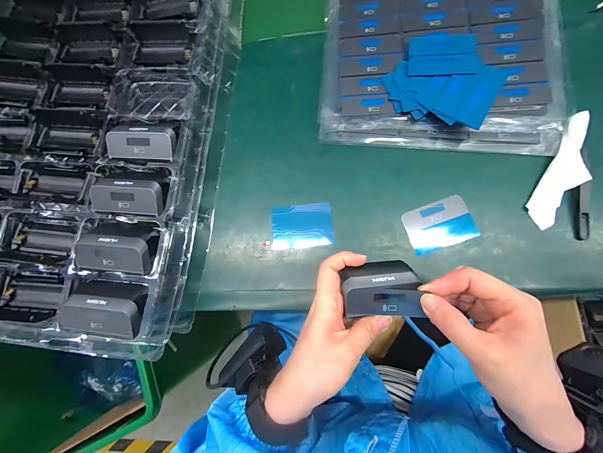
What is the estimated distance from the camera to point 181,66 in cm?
30.1

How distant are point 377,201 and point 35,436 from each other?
39.87 inches

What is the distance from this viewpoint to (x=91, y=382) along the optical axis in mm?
745

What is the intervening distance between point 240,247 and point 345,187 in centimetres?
14.4

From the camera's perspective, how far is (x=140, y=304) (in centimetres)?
24.1

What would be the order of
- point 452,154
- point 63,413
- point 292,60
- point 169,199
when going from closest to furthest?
point 169,199 → point 452,154 → point 292,60 → point 63,413

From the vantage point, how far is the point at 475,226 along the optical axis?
0.28m

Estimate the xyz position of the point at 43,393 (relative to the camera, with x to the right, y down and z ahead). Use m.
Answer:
(-0.671, 0.434, 0.671)

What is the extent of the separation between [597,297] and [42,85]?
1015 millimetres

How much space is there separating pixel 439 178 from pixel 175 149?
0.29 meters

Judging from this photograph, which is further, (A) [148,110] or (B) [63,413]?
(B) [63,413]

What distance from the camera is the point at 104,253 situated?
0.836 feet

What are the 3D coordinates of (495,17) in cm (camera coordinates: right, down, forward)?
(22.4, -24.1, 29.7)

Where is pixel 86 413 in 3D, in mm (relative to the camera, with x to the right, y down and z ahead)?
(-587, 511, 706)

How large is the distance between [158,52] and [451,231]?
39.8 centimetres

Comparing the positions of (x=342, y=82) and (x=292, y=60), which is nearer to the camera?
(x=342, y=82)

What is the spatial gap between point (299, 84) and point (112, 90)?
226 mm

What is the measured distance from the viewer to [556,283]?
10.42 inches

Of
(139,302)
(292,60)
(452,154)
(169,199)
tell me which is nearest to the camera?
(139,302)

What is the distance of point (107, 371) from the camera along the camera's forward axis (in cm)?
74.9

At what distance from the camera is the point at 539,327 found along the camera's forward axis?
0.18 metres

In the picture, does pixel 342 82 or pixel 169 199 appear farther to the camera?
pixel 342 82

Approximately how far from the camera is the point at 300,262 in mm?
300
